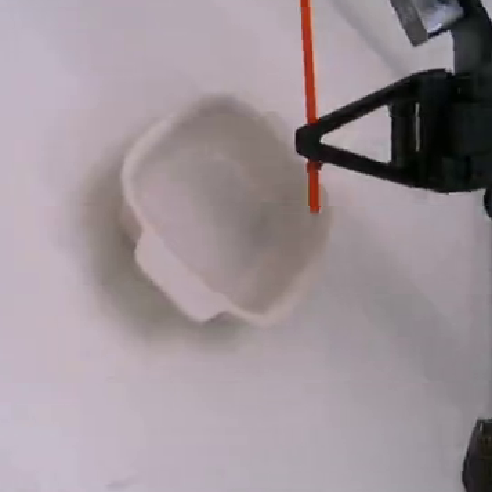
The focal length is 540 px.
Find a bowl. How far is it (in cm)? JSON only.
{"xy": [219, 214], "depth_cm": 41.3}
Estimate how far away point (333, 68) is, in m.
0.720
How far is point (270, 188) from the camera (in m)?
0.454
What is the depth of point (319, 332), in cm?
42.0
